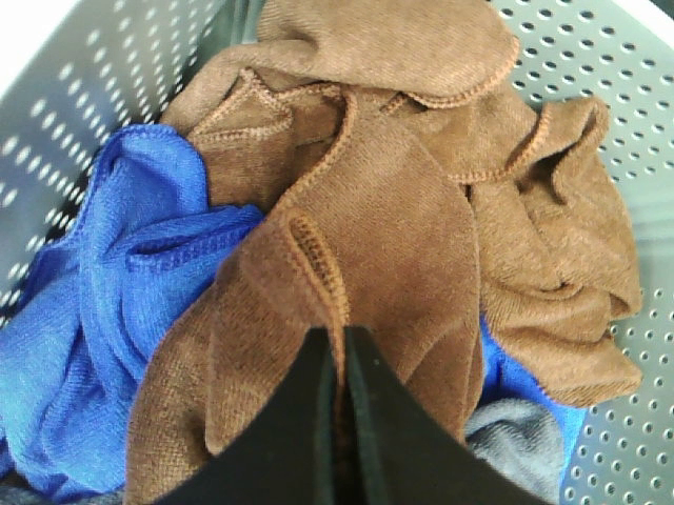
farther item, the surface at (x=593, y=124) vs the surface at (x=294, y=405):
The surface at (x=593, y=124)
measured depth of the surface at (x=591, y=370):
8.8 inches
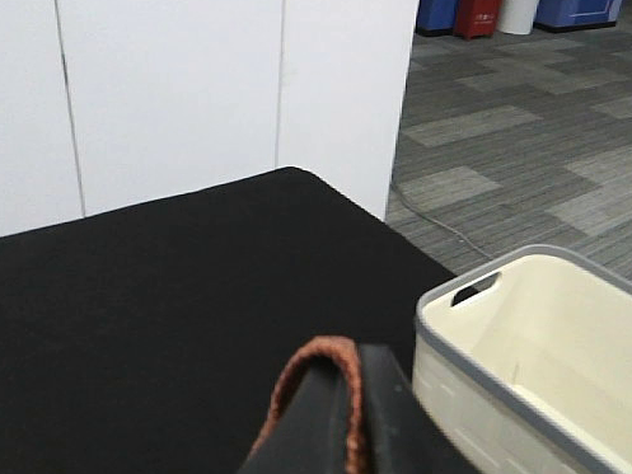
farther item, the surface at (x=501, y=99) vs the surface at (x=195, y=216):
The surface at (x=501, y=99)
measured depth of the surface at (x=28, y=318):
34.4 inches
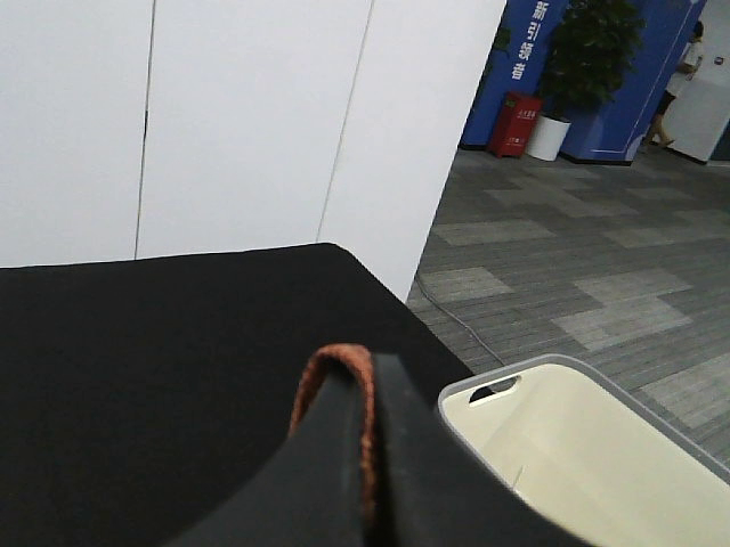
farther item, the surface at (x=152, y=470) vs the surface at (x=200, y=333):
The surface at (x=200, y=333)
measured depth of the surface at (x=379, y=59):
45.5 inches
